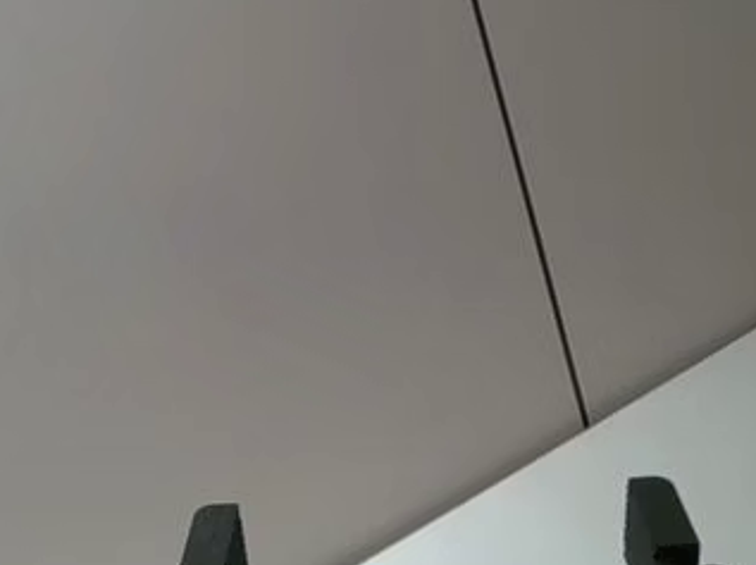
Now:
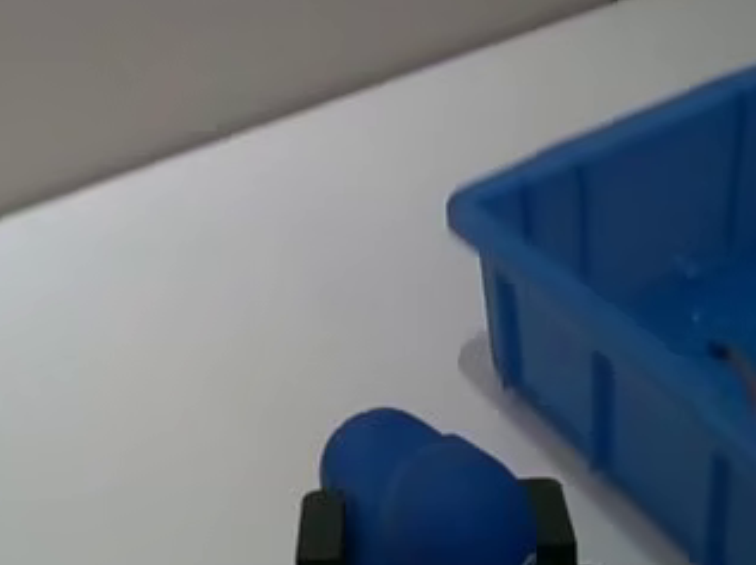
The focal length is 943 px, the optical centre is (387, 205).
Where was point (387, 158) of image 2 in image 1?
out of view
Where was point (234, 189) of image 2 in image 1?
out of view
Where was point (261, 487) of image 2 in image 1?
out of view
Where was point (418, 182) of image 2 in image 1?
out of view
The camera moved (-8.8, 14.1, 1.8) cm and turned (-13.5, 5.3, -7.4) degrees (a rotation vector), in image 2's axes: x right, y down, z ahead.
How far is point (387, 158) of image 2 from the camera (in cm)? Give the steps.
Match in image 1: out of view, so can't triangulate
Depth: about 46.0 cm
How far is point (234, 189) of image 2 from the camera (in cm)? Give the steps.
Match in image 1: out of view, so can't triangulate
Depth: about 45.1 cm
